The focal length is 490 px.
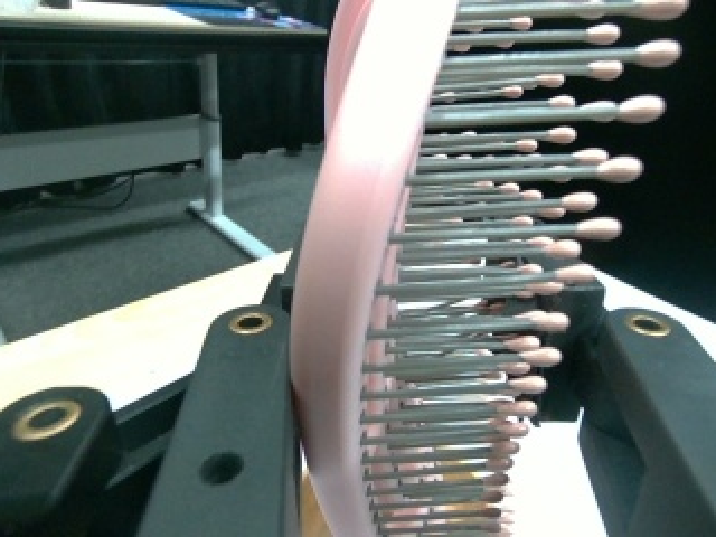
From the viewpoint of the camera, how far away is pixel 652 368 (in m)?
0.064

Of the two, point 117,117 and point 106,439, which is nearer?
point 106,439

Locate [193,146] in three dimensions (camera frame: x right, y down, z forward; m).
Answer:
(-0.557, -0.415, 1.682)

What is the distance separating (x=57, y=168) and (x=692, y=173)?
1575mm

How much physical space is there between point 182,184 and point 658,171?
71.77 inches

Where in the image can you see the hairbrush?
(408, 269)

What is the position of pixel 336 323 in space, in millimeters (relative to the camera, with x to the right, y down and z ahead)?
(-3, 7, 62)

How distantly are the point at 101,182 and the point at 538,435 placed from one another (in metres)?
2.001

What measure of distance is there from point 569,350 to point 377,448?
0.037 meters

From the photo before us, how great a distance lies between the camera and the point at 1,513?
0.164ft

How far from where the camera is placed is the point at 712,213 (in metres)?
0.777

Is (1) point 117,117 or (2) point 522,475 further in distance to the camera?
(1) point 117,117

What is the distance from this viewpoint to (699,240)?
31.53 inches

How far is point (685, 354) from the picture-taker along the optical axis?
0.219 feet

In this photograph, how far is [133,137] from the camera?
1539 mm

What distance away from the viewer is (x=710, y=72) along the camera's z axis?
2.333ft

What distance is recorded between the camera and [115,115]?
5.762 ft

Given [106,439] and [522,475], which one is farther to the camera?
[522,475]
